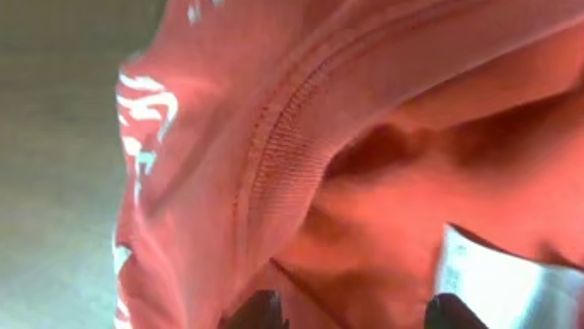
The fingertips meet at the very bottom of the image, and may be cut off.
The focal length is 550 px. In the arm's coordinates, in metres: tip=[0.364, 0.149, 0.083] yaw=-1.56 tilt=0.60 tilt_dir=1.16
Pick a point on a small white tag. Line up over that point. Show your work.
Small white tag: pixel (521, 294)
Where the gripper would land: (463, 222)
Error right in the image ~ 0.015 m
Error up in the image ~ -0.015 m
Image right, in the arm's axes = (cos(yaw), sin(yaw)) = (cos(-1.56), sin(-1.56)) = (0.011, -1.000)
Image up, in the arm's axes = (-sin(yaw), cos(yaw)) = (1.000, 0.011)
Move = error right * image right + error up * image up = 0.015 * (0.011, -1.000) + (-0.015) * (1.000, 0.011) = (-0.015, -0.015) m
New position = tip + move = (0.364, 0.149) + (-0.015, -0.015) = (0.349, 0.134) m
Length of the move = sqrt((-0.015)**2 + (-0.015)**2) = 0.021 m
Lined up before the move (within 0.02 m)? 0.021 >= 0.02, so no
